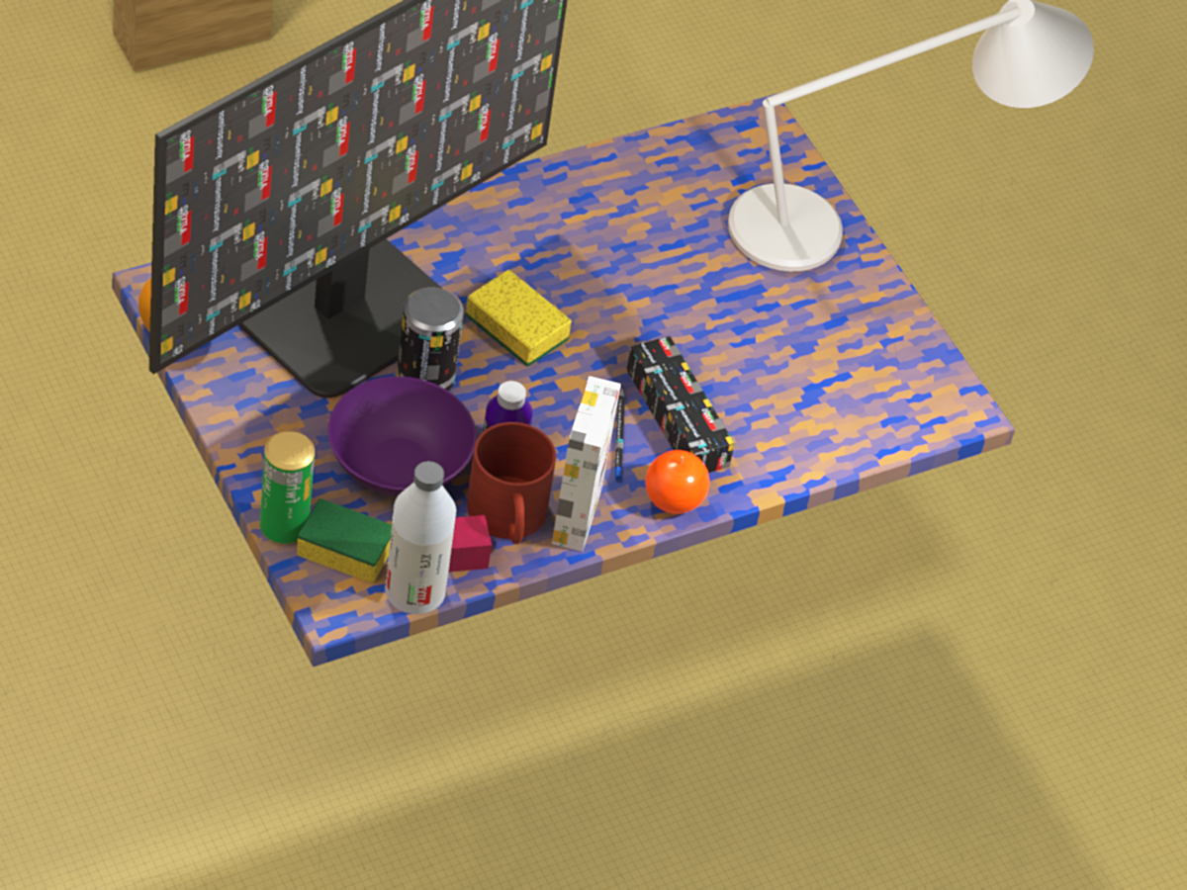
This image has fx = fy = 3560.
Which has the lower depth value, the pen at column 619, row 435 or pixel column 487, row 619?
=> The pen at column 619, row 435
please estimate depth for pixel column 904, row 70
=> About 18 feet
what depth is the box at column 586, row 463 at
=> About 12 feet
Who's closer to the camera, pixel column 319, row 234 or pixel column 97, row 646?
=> Pixel column 319, row 234
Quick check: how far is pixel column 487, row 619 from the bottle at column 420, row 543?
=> About 4 feet
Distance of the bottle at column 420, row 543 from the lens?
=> About 12 feet
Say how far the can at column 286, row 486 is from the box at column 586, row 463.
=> About 1 foot
